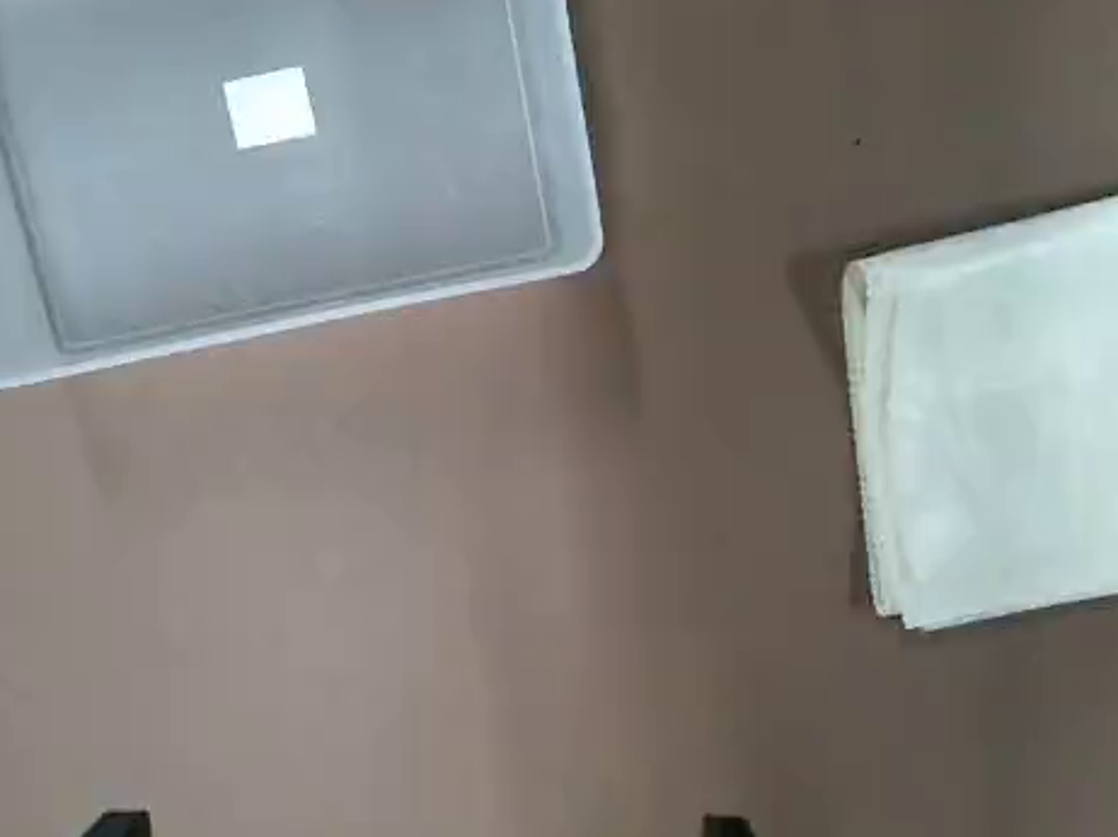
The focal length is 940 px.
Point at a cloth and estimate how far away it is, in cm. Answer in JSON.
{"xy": [1051, 368], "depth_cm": 55.1}
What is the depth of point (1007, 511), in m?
0.571
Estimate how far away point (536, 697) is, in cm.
60.1
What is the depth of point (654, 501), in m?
0.574
